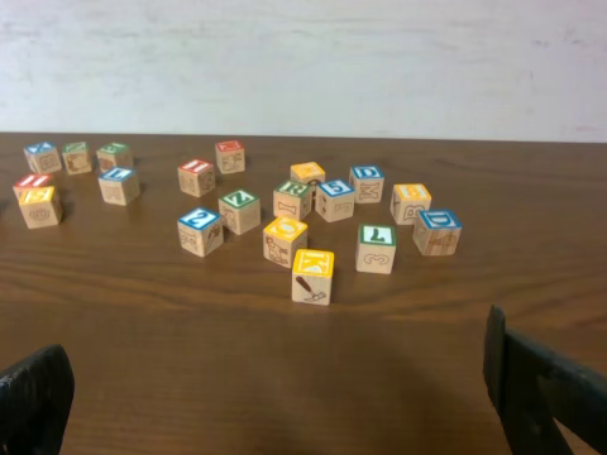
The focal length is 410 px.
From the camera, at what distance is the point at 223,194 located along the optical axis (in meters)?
0.464

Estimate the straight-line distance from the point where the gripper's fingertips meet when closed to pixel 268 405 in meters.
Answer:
0.178

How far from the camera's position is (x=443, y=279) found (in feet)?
1.172

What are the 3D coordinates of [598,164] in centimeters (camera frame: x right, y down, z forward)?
(37.5, -8.0, 55.1)

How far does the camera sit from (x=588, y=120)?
1.946 feet

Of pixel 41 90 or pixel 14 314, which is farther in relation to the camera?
pixel 41 90

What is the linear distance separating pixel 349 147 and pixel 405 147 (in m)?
0.077

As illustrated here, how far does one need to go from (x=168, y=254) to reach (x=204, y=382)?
0.474 feet

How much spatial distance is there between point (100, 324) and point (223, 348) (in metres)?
0.099

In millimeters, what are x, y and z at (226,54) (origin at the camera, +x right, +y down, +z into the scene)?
(-103, -232, 542)

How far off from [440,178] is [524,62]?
0.199m

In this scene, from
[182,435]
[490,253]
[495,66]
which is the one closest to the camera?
[182,435]

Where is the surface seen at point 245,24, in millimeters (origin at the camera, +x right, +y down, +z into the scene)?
(-74, -262, 521)

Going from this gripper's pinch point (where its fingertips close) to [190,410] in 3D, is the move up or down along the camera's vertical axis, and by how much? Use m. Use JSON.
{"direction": "down", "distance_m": 0.078}

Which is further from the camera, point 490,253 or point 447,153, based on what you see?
point 447,153

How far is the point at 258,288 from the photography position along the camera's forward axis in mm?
338

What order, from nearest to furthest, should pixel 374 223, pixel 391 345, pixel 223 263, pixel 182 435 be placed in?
pixel 182 435, pixel 391 345, pixel 223 263, pixel 374 223

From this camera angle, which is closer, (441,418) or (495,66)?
(441,418)

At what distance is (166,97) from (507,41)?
45.8 cm

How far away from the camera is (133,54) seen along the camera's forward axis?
0.541 metres

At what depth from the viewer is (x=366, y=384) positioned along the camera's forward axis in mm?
271

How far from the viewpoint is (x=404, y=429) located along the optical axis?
0.811 ft

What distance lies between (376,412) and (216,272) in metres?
0.173

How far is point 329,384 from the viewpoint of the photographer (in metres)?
0.269

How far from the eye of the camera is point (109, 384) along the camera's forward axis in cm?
25.8

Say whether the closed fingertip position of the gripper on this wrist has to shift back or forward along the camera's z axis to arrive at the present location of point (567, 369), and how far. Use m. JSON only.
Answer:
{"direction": "back", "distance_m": 0.020}

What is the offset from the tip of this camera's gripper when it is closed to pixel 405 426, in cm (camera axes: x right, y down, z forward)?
(6.8, 8.4, 15.4)
